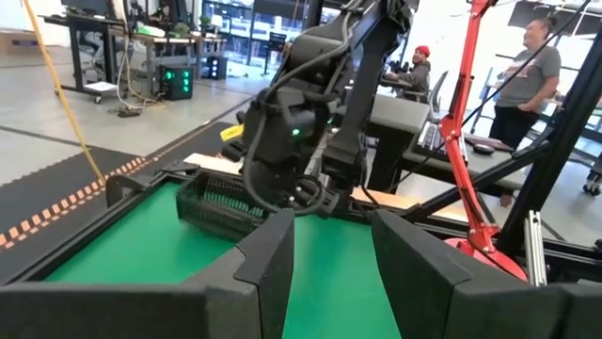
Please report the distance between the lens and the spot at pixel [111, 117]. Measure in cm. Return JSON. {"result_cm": 344}
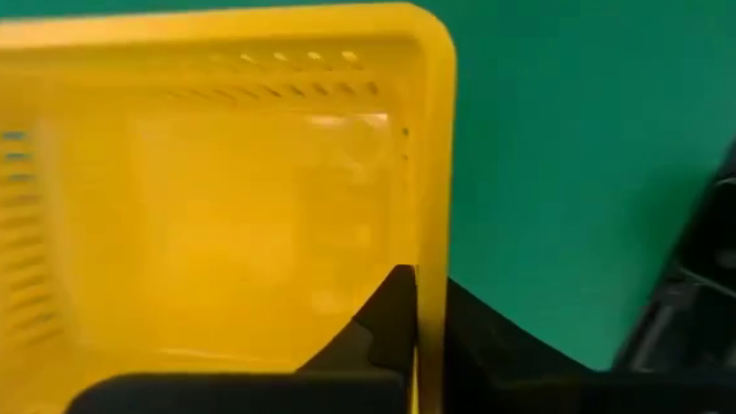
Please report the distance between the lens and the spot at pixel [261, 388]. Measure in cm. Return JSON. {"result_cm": 3}
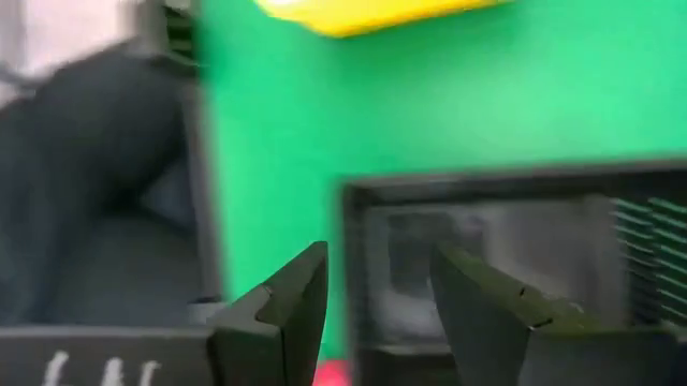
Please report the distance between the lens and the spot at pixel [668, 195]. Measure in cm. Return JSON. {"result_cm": 18}
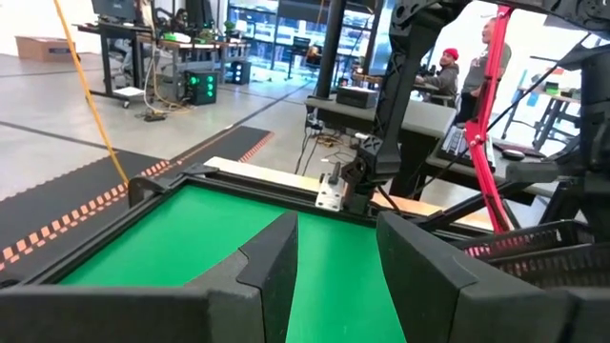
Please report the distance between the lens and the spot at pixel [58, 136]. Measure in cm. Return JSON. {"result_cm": 286}
